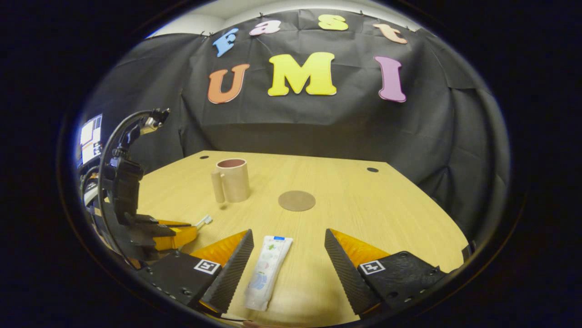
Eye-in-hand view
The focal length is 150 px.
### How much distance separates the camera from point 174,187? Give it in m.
0.393 m.

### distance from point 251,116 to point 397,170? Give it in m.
0.858 m.

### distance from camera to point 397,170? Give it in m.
0.628 m.

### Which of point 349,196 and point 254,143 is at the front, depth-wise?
Point 349,196.

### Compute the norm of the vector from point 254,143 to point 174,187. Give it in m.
0.487 m.

